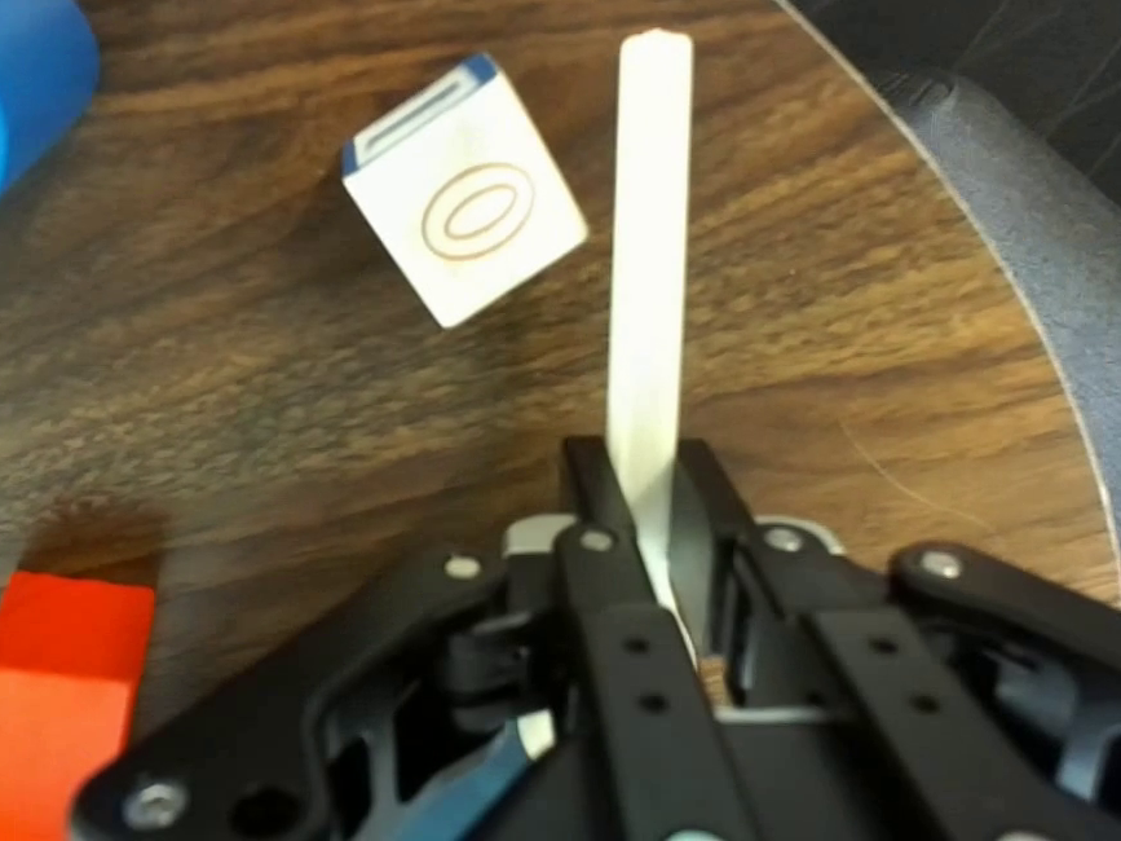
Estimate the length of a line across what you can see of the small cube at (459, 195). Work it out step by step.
Actual size ≈ 3.0 cm
Edges: (384, 245), (542, 140)
Apparent size = √((542 − 384)² + (245 − 140)²) = 190 px
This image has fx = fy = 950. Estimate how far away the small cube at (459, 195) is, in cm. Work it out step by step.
Depth = focal length × actual size / apparent size = 950 × 3.0 / 190 = 15.0 cm
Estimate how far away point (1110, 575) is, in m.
0.25
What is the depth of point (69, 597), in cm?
19.7
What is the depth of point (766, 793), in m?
0.09
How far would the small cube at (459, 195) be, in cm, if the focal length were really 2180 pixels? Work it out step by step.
Depth = focal length × actual size / apparent size = 2180 × 3.0 / 190 = 34.4 cm
